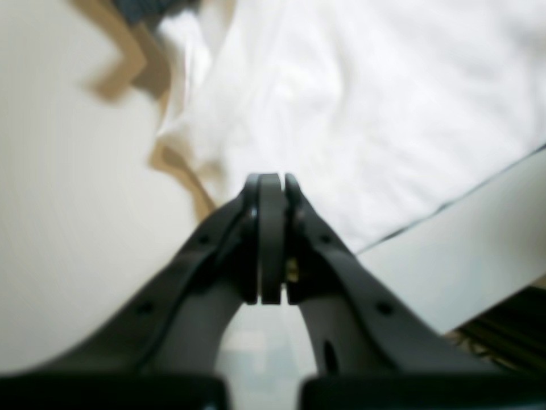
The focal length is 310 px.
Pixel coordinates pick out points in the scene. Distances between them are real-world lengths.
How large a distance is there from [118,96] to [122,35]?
3.4 centimetres

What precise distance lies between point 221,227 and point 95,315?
10.6 cm

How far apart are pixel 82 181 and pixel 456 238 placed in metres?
0.21

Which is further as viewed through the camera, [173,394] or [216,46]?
[216,46]

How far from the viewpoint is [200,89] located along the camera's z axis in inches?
6.15

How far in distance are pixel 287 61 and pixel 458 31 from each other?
0.339 feet

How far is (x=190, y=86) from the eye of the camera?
155mm

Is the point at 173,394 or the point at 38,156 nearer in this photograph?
the point at 173,394

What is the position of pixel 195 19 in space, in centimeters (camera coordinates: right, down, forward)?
(-4.0, -9.6, 16.0)

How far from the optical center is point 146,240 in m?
0.15

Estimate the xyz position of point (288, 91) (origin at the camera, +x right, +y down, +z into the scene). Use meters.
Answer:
(0.008, -0.060, 0.163)

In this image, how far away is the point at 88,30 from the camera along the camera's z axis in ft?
0.54

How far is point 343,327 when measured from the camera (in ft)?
0.23

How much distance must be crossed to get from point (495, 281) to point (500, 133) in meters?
0.09

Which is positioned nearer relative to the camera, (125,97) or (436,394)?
(436,394)

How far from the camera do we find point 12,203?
0.518 feet

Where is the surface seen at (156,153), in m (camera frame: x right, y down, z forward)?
(-0.060, -0.026, 0.159)

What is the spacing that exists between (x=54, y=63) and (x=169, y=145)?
79mm

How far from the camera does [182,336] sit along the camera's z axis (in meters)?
0.07

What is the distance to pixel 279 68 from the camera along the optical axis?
0.533ft

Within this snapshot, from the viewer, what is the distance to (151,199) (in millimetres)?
155
